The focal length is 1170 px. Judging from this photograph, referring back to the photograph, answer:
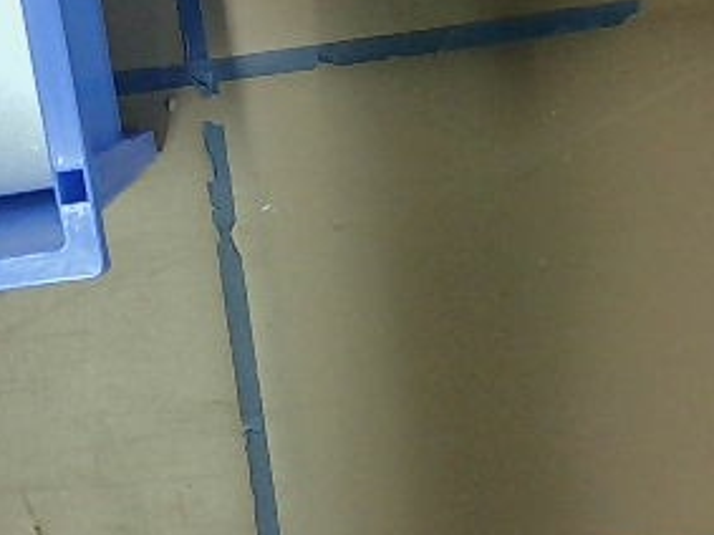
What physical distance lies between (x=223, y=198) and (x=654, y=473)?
221 millimetres

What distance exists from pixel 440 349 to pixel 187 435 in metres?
0.117

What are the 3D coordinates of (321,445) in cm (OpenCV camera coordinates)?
(-1.6, 7.8, 51.8)

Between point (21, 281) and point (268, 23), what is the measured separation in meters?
0.174

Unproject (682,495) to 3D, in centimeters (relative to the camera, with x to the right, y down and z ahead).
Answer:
(14.0, 9.8, 52.4)

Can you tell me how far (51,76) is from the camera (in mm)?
349

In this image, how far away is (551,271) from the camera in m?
0.503

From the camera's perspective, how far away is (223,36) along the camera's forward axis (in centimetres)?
48.1

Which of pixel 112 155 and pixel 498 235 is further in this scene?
pixel 498 235

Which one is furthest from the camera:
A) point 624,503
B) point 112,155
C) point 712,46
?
point 624,503

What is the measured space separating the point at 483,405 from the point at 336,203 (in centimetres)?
10.9

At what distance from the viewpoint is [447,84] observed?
1.595ft

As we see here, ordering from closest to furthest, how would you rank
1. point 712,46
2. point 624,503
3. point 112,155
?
point 112,155 → point 712,46 → point 624,503

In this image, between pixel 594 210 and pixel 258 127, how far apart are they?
0.146 m

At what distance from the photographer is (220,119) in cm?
48.8

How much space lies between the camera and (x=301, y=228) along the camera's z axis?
498 millimetres

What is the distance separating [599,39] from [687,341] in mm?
135

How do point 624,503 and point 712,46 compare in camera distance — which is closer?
point 712,46

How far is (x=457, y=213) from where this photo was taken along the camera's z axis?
497mm

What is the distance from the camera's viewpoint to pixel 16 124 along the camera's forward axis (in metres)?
0.450

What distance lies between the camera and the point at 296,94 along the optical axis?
0.486 m

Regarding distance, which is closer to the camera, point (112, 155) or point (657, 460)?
point (112, 155)

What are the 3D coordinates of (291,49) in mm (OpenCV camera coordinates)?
(-27, -91, 482)
